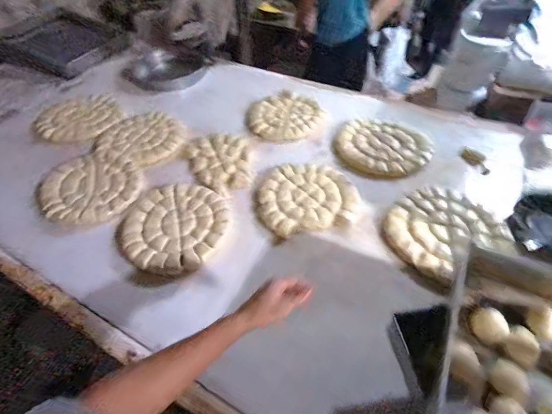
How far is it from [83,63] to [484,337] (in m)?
1.794

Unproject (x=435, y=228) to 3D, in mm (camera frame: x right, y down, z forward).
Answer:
(396, 53, 801)

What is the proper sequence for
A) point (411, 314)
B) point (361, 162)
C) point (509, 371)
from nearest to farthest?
1. point (509, 371)
2. point (411, 314)
3. point (361, 162)

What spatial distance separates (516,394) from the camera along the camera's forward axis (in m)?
0.430

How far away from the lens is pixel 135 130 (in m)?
1.092

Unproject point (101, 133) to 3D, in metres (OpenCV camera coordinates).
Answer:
(-0.596, -0.250, 1.099)

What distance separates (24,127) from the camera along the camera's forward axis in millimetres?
1245

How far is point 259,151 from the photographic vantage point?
3.378ft

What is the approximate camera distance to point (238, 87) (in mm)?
1406

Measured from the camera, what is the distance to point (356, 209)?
85.6 cm

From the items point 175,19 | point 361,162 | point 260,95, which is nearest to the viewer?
point 361,162

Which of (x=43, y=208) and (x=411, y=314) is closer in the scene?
(x=411, y=314)

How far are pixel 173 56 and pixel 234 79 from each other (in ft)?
1.225

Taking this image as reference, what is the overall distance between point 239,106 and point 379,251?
95.2 cm

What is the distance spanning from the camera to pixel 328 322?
2.160ft

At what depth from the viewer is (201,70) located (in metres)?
1.376

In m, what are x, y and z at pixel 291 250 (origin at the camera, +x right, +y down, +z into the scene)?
(0.036, 0.105, 0.768)

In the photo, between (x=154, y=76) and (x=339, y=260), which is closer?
(x=339, y=260)

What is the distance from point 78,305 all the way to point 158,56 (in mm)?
1207

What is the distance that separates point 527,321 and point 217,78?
131.6cm

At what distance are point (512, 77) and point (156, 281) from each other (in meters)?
2.605

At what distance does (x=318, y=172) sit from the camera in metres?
0.939

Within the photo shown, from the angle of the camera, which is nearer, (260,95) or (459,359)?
(459,359)
